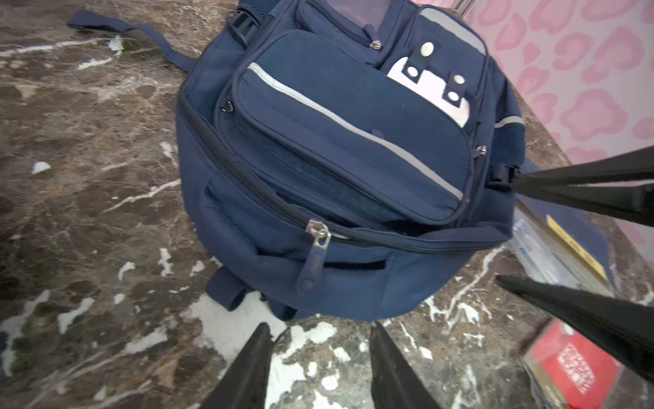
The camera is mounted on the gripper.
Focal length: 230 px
Which horizontal direction, as seen in the wrist camera image, should the red packet be moved so it's aligned with the gripper? Answer: left
Keeping the red packet where it is, which way must the zip slider be moved to reach it, right or left? Answer: right
Which direction in the image, down or up, should the red packet be moved toward the zip slider? Answer: up
With the red packet as the destination, does the zip slider travel closer to the camera or farther from the camera? Answer: farther
